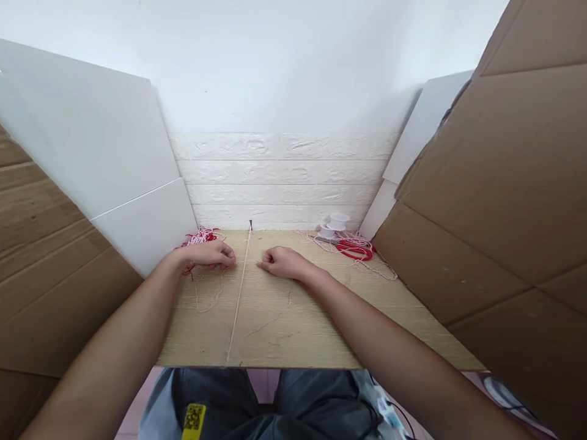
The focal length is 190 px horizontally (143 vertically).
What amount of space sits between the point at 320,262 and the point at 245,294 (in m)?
0.199

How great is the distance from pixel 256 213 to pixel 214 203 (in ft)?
0.403

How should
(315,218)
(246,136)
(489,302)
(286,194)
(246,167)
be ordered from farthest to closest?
(315,218), (286,194), (246,167), (246,136), (489,302)

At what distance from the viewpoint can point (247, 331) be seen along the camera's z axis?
30.5 centimetres

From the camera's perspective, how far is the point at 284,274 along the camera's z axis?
1.222 feet

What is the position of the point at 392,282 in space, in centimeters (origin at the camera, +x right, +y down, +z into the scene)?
(20.6, 17.5, 44.8)

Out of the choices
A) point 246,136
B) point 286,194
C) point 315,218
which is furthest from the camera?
point 315,218

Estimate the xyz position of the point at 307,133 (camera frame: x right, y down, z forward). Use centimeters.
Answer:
(2.8, -23.8, 41.0)

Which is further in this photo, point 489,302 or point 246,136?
point 246,136

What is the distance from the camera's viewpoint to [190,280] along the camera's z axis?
38.4 cm

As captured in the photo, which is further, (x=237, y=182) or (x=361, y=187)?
(x=361, y=187)

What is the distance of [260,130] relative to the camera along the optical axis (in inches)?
15.36

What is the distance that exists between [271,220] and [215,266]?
0.234m

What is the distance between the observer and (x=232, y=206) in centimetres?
51.7

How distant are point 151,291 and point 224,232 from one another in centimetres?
31.2

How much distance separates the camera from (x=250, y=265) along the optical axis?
0.441 metres

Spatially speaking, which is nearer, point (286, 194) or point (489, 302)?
point (489, 302)

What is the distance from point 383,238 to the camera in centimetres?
50.1

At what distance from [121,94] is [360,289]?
0.647m

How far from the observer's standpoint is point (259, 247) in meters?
0.501

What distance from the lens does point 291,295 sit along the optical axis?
14.98 inches

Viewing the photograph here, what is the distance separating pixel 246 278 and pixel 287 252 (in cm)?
11.9

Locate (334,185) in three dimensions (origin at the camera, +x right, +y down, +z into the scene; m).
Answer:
(0.099, -0.116, 0.509)
